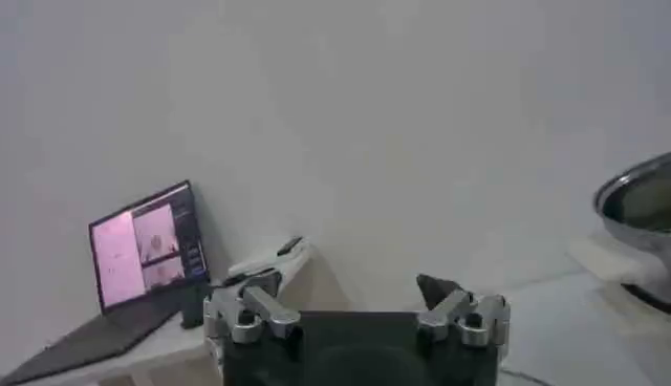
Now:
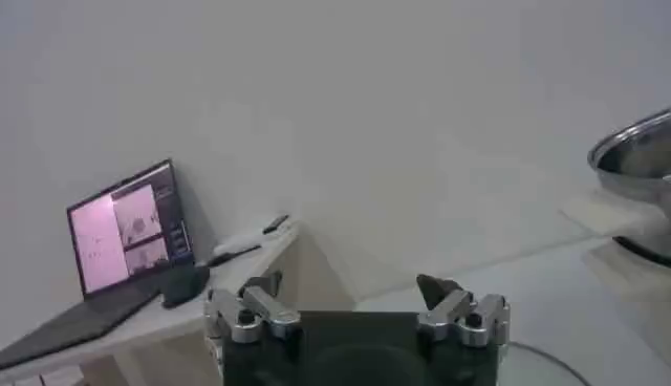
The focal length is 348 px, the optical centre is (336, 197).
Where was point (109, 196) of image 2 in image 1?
[129, 214]
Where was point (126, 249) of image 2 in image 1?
[144, 265]
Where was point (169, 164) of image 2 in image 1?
[187, 184]
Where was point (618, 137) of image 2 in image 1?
[621, 180]
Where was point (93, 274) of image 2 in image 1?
[112, 289]
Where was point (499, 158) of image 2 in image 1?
[508, 189]
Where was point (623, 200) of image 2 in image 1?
[624, 247]
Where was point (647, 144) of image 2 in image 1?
[650, 187]
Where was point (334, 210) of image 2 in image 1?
[346, 234]
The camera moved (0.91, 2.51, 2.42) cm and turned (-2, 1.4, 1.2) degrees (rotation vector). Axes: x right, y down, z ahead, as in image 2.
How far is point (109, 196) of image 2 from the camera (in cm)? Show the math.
Same point in image 1: (129, 214)
Lens distortion: small
Corrected for the turn = (129, 214) rotated by (2, -1.4, -1.2) degrees = (118, 206)
Disparity in y = 206 - 196 = 10 px
Pixels from centre = 206 - 197 = 9 px
Depth = (focal length * move down - pixels from centre * move ahead) / disparity = (348 * 2.51 - 9 * 2.42) / 10 = (873.48 - 21.78) / 10 = 851.7 / 10 = 85.2 cm
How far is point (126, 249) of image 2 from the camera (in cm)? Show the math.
Same point in image 1: (144, 265)
Lens distortion: small
Corrected for the turn = (144, 265) rotated by (2, -1.4, -1.2) degrees = (135, 257)
Disparity in x = 135 - 126 = 9 px, too small to triangulate
Estimated depth ~ 82.2 cm
